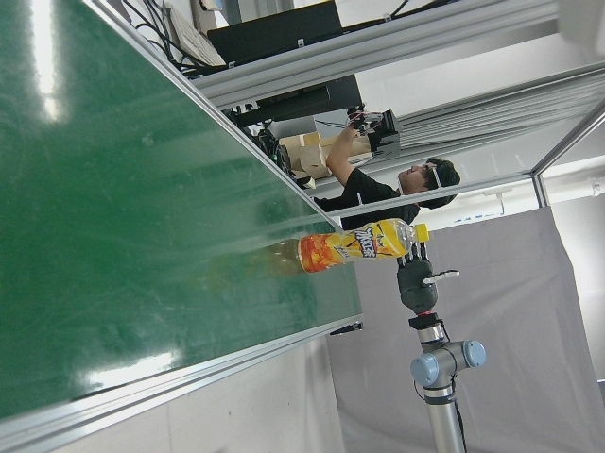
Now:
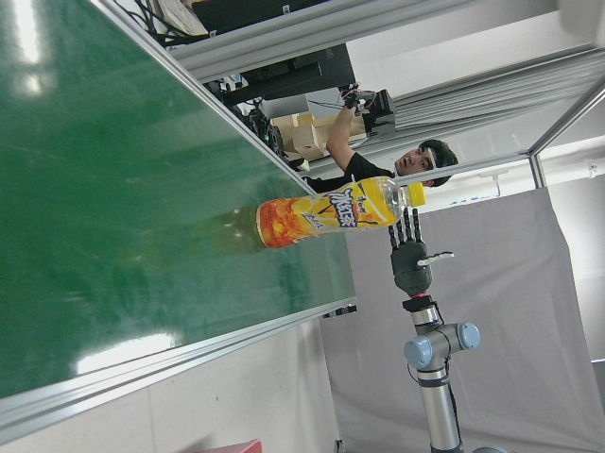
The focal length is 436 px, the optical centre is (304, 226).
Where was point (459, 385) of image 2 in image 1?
[466, 403]
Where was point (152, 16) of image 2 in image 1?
[169, 44]
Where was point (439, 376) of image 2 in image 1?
[445, 393]
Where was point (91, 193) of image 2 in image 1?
[137, 220]
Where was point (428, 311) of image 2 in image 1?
[434, 329]
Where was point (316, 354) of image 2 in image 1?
[323, 371]
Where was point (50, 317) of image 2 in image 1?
[107, 331]
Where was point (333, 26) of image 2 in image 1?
[344, 59]
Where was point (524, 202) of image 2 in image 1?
[528, 221]
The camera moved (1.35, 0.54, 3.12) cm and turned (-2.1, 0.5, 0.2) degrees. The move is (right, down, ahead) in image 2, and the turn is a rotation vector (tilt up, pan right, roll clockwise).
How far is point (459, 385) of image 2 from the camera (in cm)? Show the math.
Same point in image 1: (466, 403)
Lens distortion: small
Corrected for the turn = (466, 403) rotated by (2.1, -0.5, -0.2) degrees = (460, 384)
Parallax in x = 460 - 459 = 1 px, too small to triangulate
Depth by eye ≈ 158.8 cm
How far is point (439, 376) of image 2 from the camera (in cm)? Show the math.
Same point in image 1: (445, 393)
Lens distortion: small
Corrected for the turn = (445, 393) rotated by (2.1, -0.5, -0.2) degrees = (440, 374)
Parallax in y = 374 - 376 = -2 px, too small to triangulate
Depth by eye ≈ 114.9 cm
